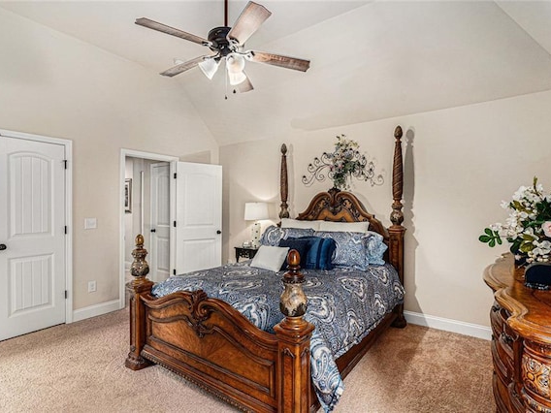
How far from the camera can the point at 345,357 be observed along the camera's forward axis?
7.64 feet

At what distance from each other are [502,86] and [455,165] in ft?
2.80

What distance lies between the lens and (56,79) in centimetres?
365

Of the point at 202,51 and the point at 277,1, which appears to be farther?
the point at 202,51

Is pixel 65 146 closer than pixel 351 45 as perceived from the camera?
No

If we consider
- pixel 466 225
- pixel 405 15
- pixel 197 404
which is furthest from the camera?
pixel 466 225

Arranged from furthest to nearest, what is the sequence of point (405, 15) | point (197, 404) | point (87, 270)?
point (87, 270)
point (405, 15)
point (197, 404)

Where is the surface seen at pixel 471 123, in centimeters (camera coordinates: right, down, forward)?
(211, -89, 330)

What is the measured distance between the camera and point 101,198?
4094mm

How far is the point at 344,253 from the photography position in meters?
3.27

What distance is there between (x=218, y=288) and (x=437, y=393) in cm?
181

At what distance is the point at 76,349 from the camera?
3077 millimetres

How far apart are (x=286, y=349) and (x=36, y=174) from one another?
3.44 meters

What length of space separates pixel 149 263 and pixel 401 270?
414 cm

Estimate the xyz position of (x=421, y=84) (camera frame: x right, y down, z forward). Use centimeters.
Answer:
(156, -130, 330)

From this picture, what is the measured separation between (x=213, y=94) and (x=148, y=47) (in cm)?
112

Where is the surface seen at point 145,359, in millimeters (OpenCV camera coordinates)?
(-1105, 1307, 2713)

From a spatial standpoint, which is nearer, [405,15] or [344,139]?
[405,15]

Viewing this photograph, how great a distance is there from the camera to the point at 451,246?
135 inches

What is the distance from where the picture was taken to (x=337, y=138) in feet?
13.9

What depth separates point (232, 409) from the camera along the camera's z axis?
7.09ft

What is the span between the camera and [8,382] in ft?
8.28

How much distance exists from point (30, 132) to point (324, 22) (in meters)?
3.31
